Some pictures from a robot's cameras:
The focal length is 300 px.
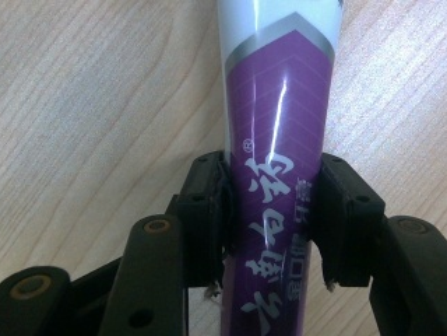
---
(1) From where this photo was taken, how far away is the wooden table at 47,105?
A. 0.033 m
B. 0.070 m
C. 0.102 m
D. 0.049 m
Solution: C.
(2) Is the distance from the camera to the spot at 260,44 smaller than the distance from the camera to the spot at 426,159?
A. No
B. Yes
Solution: B.
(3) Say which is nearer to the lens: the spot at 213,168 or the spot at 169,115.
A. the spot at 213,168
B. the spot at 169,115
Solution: A.
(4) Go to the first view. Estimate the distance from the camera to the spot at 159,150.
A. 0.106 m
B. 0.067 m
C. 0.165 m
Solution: A.
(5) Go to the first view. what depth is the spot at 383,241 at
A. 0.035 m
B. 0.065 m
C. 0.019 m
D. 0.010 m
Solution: B.
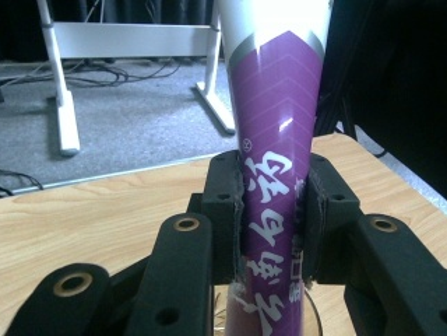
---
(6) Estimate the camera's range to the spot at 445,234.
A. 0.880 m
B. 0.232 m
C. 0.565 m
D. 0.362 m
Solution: D.
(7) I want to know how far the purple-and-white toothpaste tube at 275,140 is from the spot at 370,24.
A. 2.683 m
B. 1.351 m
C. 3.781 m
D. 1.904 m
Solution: B.
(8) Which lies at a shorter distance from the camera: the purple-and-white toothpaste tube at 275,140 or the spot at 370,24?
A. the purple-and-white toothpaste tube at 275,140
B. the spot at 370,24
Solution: A.
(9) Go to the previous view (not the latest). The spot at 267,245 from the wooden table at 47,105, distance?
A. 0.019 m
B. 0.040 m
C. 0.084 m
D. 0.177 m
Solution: C.
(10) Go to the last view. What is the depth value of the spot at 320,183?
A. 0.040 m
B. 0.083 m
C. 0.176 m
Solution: B.
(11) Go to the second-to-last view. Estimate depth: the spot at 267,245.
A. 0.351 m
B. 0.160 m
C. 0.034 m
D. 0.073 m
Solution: D.
